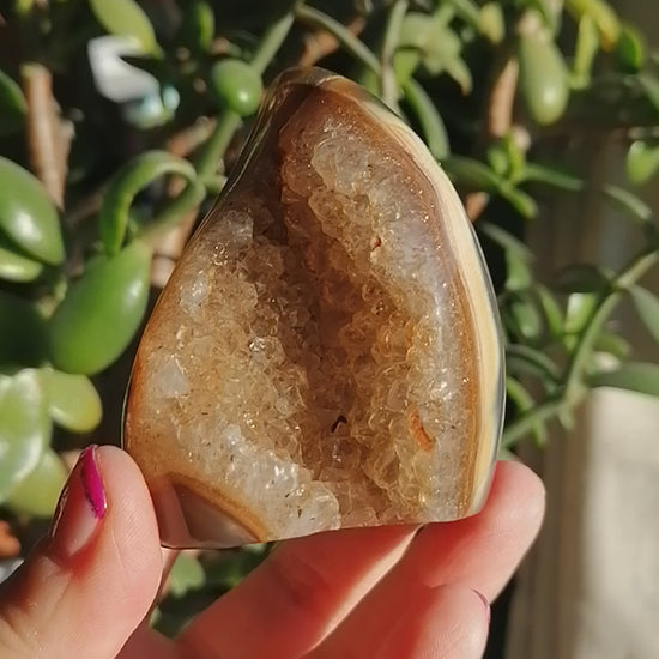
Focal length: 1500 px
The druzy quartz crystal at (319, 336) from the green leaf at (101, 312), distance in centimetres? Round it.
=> Looks like 4 cm.
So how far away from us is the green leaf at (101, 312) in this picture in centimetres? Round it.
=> 25 cm or so.
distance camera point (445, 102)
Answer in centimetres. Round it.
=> Depth: 35 cm.
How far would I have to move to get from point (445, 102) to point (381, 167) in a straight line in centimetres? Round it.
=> Straight line: 13 cm.
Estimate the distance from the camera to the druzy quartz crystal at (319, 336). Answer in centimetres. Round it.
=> About 23 cm.
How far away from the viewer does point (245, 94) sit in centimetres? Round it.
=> Close to 27 cm.
